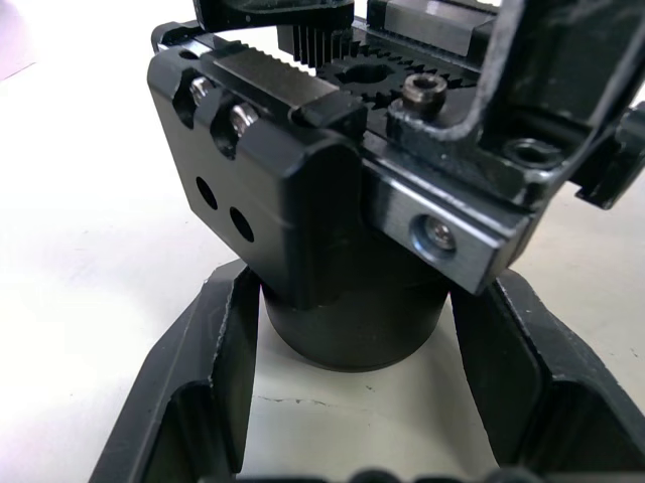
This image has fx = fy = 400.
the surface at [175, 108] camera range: 0.063 meters
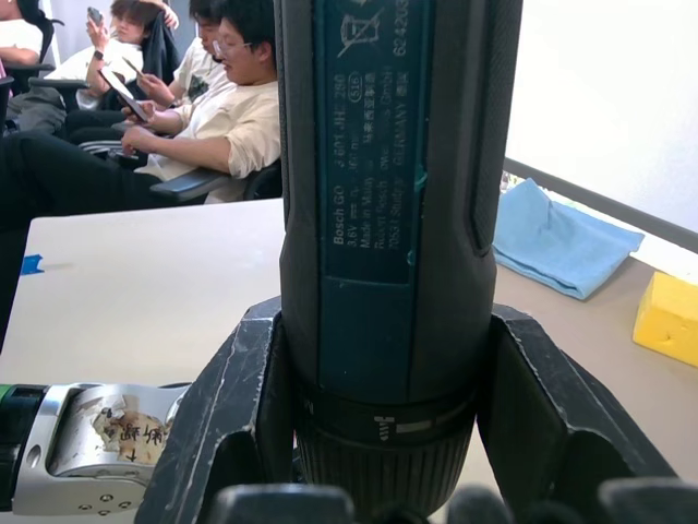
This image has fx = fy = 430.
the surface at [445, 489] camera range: 0.084 meters
